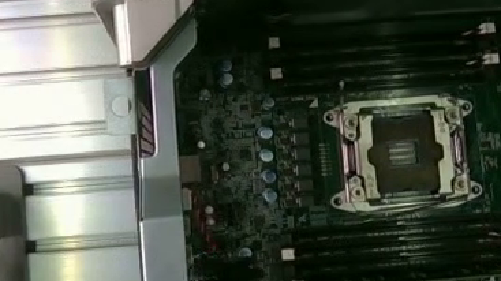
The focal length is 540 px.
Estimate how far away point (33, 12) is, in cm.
38.7
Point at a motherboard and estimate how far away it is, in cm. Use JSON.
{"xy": [417, 183], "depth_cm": 35.6}
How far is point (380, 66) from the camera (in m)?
0.363
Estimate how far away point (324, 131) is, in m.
0.360
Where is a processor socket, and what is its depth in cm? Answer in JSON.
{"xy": [402, 143], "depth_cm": 35.9}
